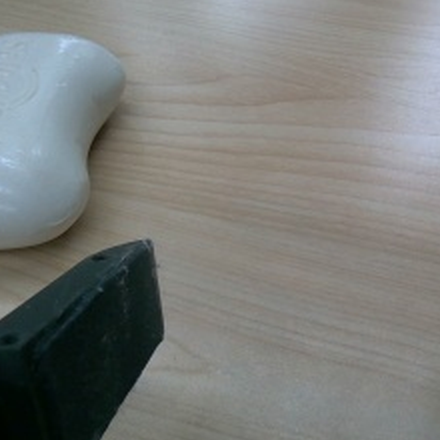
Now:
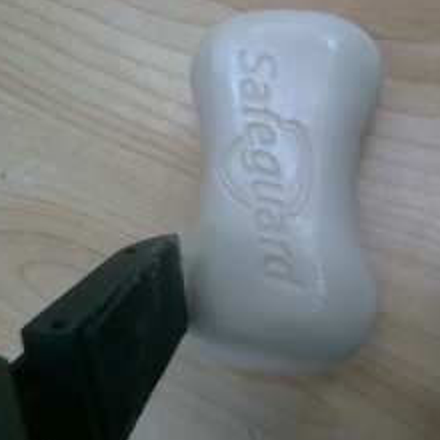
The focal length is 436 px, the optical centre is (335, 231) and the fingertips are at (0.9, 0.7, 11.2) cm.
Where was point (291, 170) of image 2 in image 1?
[18, 91]
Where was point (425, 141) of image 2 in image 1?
[167, 131]
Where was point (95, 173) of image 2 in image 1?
out of view
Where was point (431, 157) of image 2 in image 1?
[170, 139]
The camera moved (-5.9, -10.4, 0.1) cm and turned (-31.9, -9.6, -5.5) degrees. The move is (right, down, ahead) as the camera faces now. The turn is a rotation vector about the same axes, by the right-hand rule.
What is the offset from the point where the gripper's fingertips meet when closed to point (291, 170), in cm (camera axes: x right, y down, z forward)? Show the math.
Same point in image 1: (18, 91)
Lens distortion: small
Without the rotation = (18, 91) rotated by (31.9, 9.6, 5.5) degrees = (40, -278)
Parallax in y = -278 - 170 = -448 px
Pixels from centre = -278 - 231 = -509 px
Depth = (focal length × move down - pixels from centre × move ahead) / parallax = (436 × (-10.4) - (-509) × 0.1) / (-448) = (-4534.4 - (-50.9)) / (-448) = -4483.5 / (-448) = 10.0 cm
Right of the camera = (x - centre x) × depth / focal length = (291 - 335) × 10.0 / 436 = -1.0 cm
Down from the camera = (y - centre y) × depth / focal length = (170 - 231) × 10.0 / 436 = -1.4 cm
Offset = (right, down, depth) - fingertips = (-1.0, -1.4, 10.0) - (0.9, 0.7, 11.2) = (-1.9, -2.1, -1.2) cm
Is that point where the fingertips would close? no
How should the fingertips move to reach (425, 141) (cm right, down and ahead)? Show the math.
Same point in image 1: (167, 131)
Lens distortion: small
Without the rotation = (167, 131) rotated by (31.9, 9.6, 5.5) degrees = (230, -204)
Parallax in y = -204 - 141 = -345 px
Pixels from centre = -204 - 231 = -435 px
Depth = (focal length × move down - pixels from centre × move ahead) / parallax = (436 × (-10.4) - (-435) × 0.1) / (-345) = (-4534.4 - (-43.5)) / (-345) = -4490.9 / (-345) = 13.0 cm
Right of the camera = (x - centre x) × depth / focal length = (425 - 335) × 13.0 / 436 = 2.7 cm
Down from the camera = (y - centre y) × depth / focal length = (141 - 231) × 13.0 / 436 = -2.7 cm
Offset = (right, down, depth) - fingertips = (2.7, -2.7, 13.0) - (0.9, 0.7, 11.2) = (1.8, -3.4, 1.8) cm
Is that point where the fingertips would close? no
